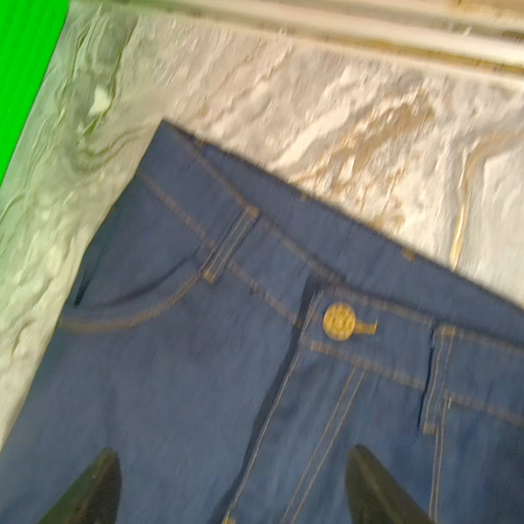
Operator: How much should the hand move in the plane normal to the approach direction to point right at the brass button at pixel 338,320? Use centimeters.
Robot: Move the gripper 7.0 centimeters to the right and 4.0 centimeters down.
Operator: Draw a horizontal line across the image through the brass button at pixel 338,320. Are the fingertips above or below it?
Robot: The fingertips appear below the brass button at pixel 338,320 in the image.
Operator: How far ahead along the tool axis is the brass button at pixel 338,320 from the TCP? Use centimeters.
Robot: The brass button at pixel 338,320: 13.4 centimeters.
